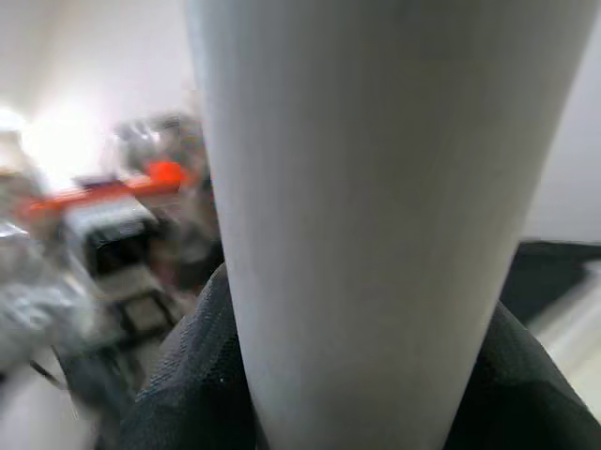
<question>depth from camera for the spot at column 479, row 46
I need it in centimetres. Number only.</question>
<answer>3.8</answer>
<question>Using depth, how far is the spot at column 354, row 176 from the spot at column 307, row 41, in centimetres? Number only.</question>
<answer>1.5</answer>
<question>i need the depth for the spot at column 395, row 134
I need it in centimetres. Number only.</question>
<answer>4.1</answer>
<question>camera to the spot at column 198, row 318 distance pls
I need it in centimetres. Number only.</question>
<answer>6.6</answer>
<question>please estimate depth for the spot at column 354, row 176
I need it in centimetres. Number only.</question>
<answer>4.4</answer>
